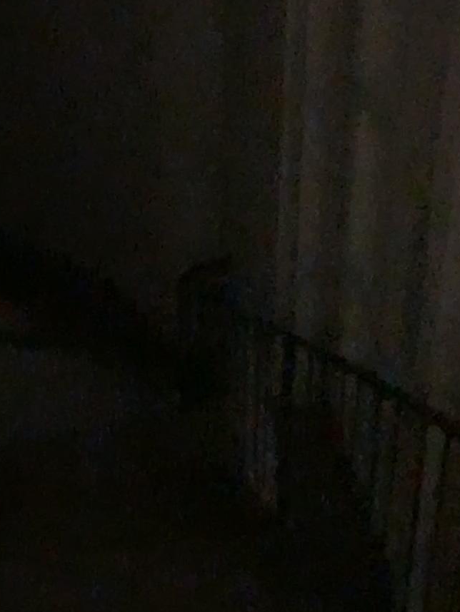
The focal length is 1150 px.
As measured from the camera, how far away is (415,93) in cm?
384

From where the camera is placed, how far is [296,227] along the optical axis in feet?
16.2

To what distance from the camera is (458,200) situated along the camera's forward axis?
3.02 m

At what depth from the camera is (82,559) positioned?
4.27 metres

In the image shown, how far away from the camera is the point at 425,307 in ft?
12.8

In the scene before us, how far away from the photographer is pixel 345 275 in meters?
4.58

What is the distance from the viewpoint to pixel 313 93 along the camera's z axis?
15.1 feet
